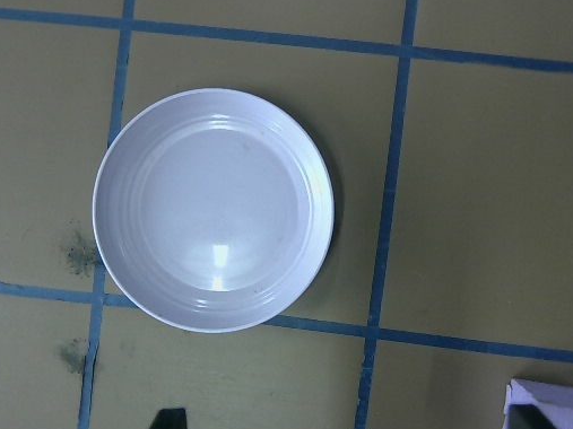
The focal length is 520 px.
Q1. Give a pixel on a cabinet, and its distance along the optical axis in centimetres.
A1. No cabinet in this image.

